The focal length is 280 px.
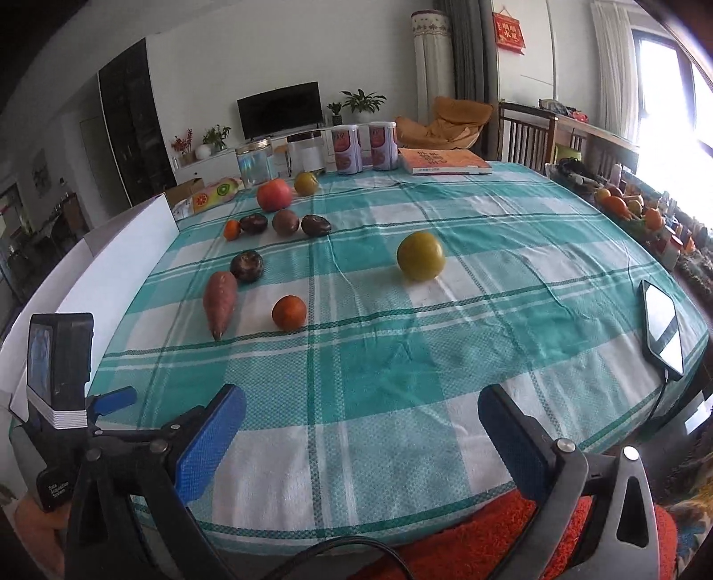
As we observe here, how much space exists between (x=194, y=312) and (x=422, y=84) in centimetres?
295.0

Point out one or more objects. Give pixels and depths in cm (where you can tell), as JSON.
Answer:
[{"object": "book", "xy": [444, 162], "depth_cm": 55.4}, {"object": "phone", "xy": [664, 330]}, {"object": "orange cushion", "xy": [513, 536]}]

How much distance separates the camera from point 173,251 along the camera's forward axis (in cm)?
41.9

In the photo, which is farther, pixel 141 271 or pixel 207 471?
pixel 141 271

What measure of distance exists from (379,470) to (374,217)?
350mm

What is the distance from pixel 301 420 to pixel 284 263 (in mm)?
212

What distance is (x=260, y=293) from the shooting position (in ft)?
0.966

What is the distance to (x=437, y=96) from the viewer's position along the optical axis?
201.7 cm

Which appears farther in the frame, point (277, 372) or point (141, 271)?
point (141, 271)

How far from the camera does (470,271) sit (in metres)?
0.292

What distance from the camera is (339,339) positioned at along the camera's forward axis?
0.777 ft

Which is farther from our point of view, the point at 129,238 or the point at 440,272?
the point at 129,238

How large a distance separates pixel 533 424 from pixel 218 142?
326.8 cm

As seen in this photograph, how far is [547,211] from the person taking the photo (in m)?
0.403

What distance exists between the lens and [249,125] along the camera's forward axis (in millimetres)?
2253

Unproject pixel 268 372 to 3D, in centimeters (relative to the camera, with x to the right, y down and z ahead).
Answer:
(-7.7, 5.5, 21.6)

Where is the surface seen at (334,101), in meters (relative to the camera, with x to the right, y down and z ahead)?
(-0.272, -2.122, 2.241)

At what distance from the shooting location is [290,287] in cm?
29.8
